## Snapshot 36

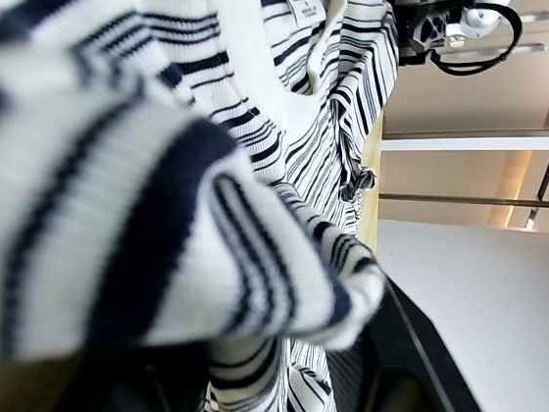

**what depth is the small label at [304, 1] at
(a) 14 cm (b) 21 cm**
(a)

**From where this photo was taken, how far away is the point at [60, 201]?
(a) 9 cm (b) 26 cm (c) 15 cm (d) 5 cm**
(d)

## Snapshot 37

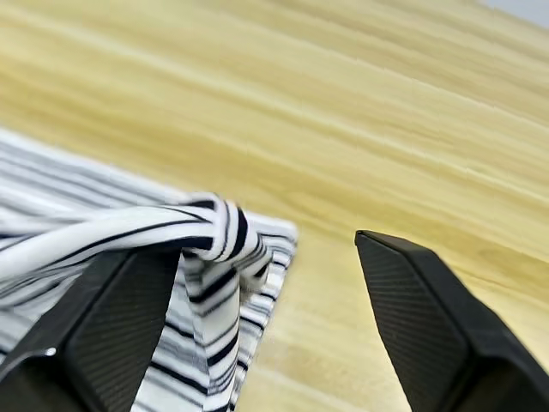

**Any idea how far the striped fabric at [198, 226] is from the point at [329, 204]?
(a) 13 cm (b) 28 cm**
(a)

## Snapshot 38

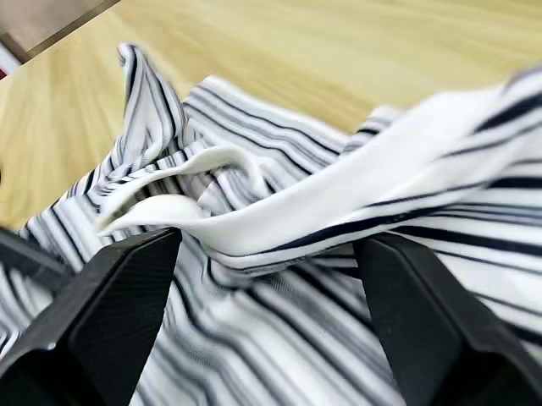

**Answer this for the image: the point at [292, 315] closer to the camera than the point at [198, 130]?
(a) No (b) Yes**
(b)

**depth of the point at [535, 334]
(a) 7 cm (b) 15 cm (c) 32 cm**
(a)

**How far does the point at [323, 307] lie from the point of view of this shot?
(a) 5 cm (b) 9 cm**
(b)

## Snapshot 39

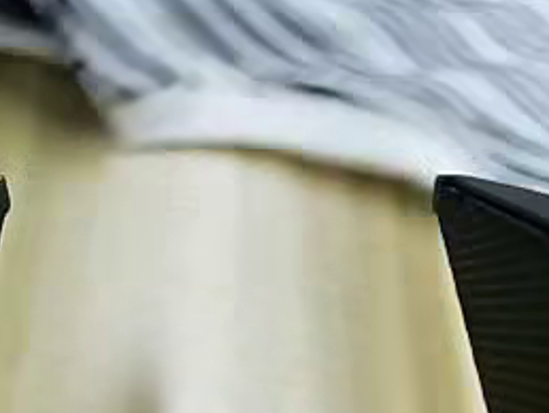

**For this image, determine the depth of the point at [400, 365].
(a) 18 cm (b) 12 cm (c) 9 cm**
(a)

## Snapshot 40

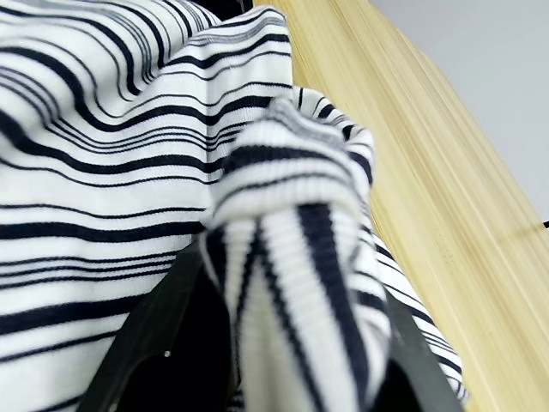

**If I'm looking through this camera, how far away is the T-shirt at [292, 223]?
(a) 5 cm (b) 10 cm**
(a)

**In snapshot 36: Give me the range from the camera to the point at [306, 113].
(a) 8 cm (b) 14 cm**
(b)

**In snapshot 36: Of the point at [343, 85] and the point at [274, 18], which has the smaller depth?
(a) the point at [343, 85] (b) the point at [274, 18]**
(b)

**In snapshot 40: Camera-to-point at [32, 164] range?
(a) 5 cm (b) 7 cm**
(b)

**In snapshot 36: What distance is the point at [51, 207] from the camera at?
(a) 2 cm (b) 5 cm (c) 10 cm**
(b)

